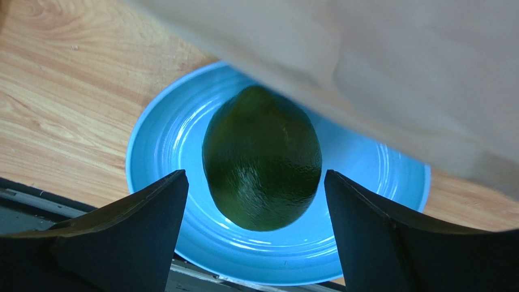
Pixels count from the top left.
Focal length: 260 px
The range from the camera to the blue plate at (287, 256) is 235mm.
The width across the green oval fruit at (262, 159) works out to 62mm.
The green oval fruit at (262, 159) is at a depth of 123mm.
